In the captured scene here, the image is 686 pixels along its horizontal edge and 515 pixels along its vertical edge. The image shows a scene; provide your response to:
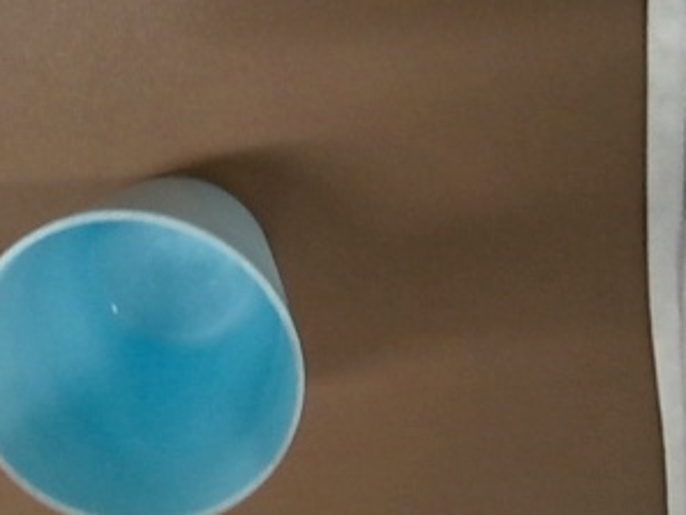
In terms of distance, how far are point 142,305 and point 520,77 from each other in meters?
0.132

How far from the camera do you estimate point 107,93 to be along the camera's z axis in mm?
257

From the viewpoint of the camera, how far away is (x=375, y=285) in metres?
0.278

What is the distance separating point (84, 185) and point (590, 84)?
15.1 centimetres

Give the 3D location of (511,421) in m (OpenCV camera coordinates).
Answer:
(0.054, 0.053, 0.293)

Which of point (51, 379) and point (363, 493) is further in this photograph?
point (363, 493)

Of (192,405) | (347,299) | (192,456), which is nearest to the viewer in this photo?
(192,456)

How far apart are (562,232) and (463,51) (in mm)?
62

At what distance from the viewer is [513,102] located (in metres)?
0.263

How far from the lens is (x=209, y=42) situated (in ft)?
0.832

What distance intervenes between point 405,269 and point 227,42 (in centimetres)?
8.6

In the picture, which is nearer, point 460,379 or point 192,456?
point 192,456

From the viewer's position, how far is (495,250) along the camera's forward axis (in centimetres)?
27.6

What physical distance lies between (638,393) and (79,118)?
194 mm

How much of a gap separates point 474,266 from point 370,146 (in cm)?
4.9

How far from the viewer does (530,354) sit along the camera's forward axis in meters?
0.286

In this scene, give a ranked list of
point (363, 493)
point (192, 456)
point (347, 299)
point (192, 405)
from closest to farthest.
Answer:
point (192, 456) → point (192, 405) → point (347, 299) → point (363, 493)

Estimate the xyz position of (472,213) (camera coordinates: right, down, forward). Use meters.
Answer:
(0.038, -0.013, 0.272)

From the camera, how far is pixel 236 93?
0.848ft

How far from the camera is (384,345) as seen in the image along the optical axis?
0.284 meters

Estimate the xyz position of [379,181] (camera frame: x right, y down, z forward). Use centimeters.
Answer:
(1.1, -2.3, 26.8)

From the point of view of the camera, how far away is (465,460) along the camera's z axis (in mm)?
297

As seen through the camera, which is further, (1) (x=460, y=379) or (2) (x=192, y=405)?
(1) (x=460, y=379)
